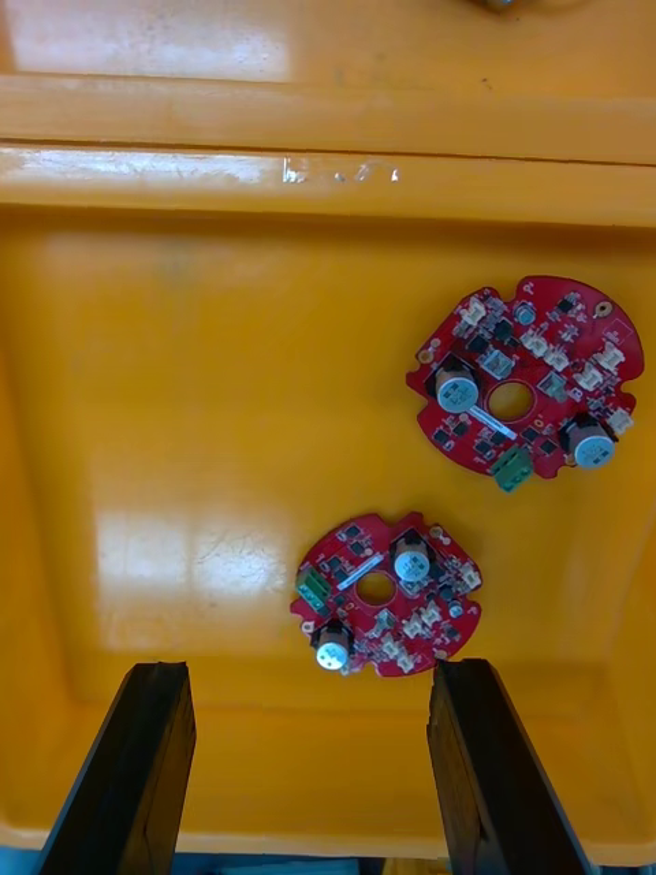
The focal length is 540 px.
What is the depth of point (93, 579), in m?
0.279
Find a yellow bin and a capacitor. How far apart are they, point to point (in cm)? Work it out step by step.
Yellow bin: pixel (215, 287), depth ≈ 21.8 cm
Capacitor: pixel (451, 390), depth ≈ 20.9 cm
Offset across the image ≈ 10.3 cm
Depth offset = 21.8 − 20.9 = 0.9 cm
Total distance = √(offset across the image² + depth offset²) = √(10.3² + 0.9²) = 10.3 cm
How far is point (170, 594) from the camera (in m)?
0.281
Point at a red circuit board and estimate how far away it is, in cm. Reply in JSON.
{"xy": [347, 554], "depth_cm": 26.2}
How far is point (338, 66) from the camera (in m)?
0.188
